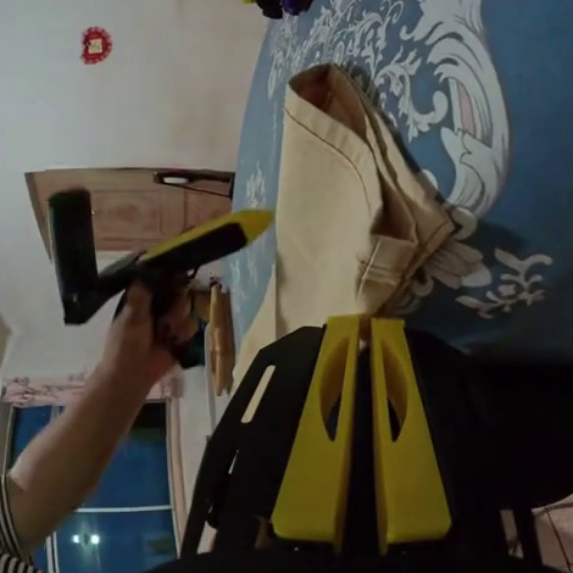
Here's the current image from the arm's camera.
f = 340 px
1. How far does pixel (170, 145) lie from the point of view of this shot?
288.7 centimetres
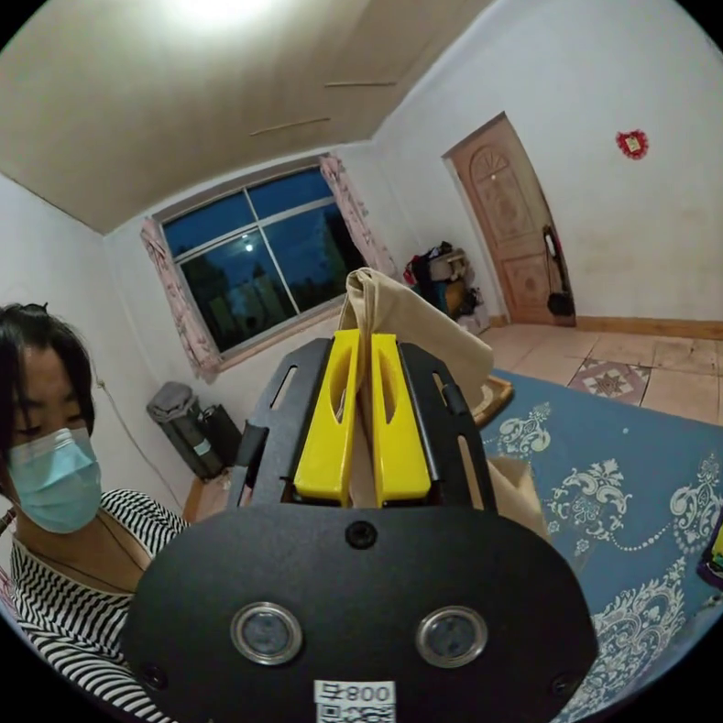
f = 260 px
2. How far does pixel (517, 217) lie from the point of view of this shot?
236.5 centimetres
